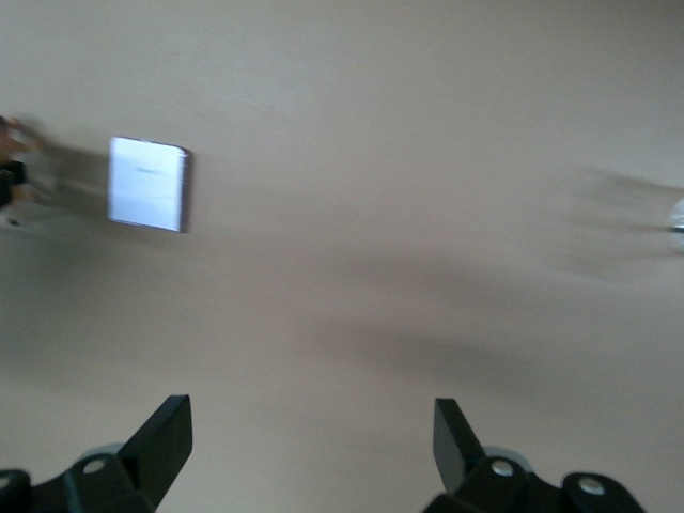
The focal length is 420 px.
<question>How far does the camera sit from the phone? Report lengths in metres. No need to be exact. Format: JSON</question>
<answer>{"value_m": 0.41}</answer>
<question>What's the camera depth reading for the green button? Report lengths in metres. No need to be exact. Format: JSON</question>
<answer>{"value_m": null}</answer>
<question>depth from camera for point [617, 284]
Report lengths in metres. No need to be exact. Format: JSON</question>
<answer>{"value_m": 0.42}</answer>
